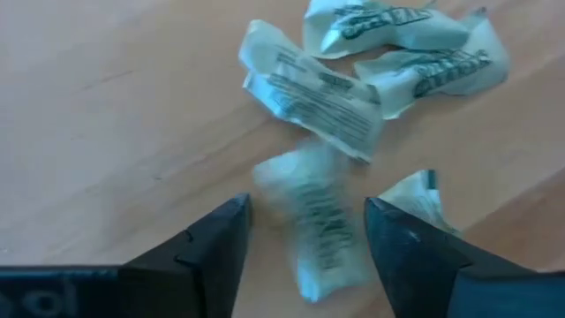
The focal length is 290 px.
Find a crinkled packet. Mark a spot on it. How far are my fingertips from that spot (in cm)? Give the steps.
Where the fingertips would meet: pixel (311, 211), depth: about 11.0 cm
Crinkled packet: pixel (350, 26), depth: about 10.6 cm
Ahead = object depth - fingertip depth = 10.6 - 11.0 = -0.4 cm
Right of the fingertips: about 1.4 cm
Down from the fingertips: about -6.9 cm
Total distance = sqrt(ahead^2 + right^2 + down^2) = sqrt((-0.4)^2 + 1.4^2 + (-6.9)^2) = 7.1 cm
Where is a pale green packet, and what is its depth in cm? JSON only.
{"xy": [412, 195], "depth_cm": 11.3}
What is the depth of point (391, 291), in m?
0.086
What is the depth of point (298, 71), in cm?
10.2
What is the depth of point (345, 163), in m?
0.114
